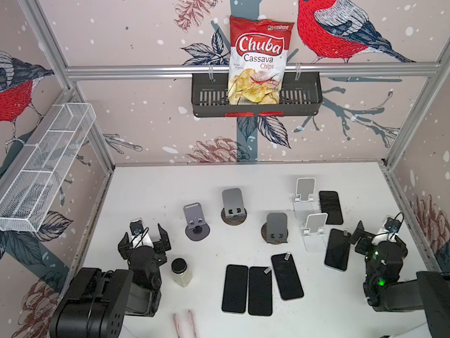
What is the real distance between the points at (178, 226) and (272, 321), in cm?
44.0
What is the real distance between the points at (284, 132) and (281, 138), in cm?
2.6
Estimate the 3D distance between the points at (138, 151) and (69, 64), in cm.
40.1
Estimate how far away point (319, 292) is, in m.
0.889
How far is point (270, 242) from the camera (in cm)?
97.9
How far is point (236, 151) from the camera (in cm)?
124.3
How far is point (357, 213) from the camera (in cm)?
108.0
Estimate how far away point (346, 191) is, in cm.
114.1
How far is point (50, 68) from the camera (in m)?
0.905
